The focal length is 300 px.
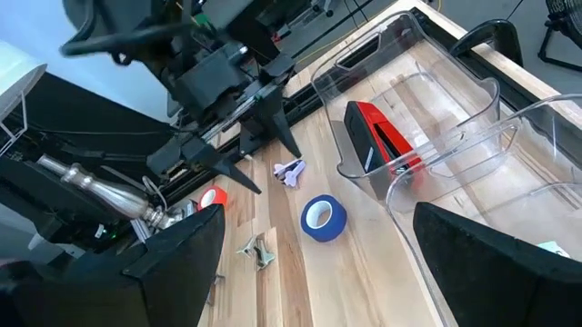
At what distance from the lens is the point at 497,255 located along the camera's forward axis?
0.222 feet

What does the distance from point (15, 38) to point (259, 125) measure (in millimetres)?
3433

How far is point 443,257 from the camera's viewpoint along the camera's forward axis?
89mm

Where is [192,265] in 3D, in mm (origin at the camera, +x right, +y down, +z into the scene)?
(-28, 28, 79)

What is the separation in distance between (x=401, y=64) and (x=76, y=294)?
57.1 centimetres

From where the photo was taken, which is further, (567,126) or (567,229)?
(567,126)

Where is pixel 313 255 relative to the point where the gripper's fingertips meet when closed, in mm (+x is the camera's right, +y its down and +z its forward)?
(15, 109, 300)

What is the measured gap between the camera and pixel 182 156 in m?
0.284

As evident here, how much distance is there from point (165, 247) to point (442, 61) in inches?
20.27

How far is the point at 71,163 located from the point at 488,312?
0.625 m

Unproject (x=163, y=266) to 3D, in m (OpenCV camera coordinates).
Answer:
(-0.030, 0.023, 0.065)

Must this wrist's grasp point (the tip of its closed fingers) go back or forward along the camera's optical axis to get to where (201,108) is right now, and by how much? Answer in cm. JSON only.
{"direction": "forward", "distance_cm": 15.8}

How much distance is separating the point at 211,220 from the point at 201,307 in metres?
0.026

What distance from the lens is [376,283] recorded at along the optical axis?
33.5 centimetres

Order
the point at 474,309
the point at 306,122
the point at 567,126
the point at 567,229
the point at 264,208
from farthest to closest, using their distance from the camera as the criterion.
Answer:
the point at 306,122 > the point at 264,208 > the point at 567,126 > the point at 567,229 > the point at 474,309

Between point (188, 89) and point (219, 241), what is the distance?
0.194 m

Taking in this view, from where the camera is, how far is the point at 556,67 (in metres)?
1.229

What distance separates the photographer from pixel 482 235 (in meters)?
0.076

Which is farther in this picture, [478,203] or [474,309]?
[478,203]

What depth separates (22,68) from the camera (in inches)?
15.15

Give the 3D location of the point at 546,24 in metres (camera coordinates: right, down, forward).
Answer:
(0.917, -0.511, 1.058)

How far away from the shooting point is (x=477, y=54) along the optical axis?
411mm

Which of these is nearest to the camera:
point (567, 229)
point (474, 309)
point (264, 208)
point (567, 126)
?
point (474, 309)

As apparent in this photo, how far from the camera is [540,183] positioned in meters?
0.291

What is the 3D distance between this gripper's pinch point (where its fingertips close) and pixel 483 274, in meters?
0.052

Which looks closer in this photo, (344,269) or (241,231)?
(344,269)

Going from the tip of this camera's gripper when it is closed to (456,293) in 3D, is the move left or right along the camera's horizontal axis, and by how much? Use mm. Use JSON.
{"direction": "right", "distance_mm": 36}
